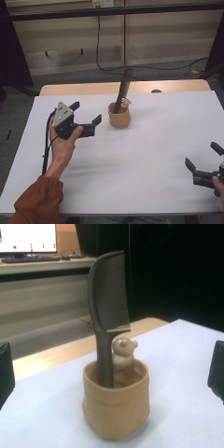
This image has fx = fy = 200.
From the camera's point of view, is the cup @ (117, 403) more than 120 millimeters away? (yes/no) yes
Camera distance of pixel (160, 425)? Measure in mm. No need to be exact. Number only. 266
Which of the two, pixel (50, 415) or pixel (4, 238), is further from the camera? pixel (4, 238)
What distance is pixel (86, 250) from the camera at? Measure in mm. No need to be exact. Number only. 1929
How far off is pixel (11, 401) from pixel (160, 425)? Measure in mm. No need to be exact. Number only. 208
